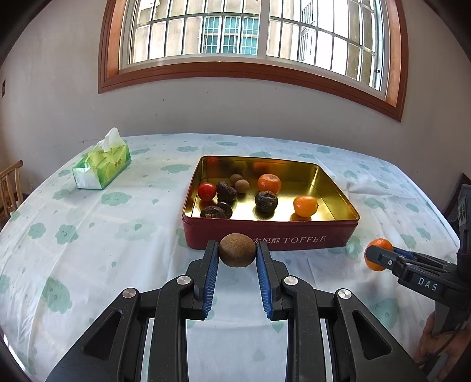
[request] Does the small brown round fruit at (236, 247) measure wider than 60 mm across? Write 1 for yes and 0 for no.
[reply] 0
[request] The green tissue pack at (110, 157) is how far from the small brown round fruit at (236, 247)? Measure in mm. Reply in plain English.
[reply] Close to 366 mm.
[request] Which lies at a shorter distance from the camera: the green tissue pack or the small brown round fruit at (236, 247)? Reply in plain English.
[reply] The small brown round fruit is closest.
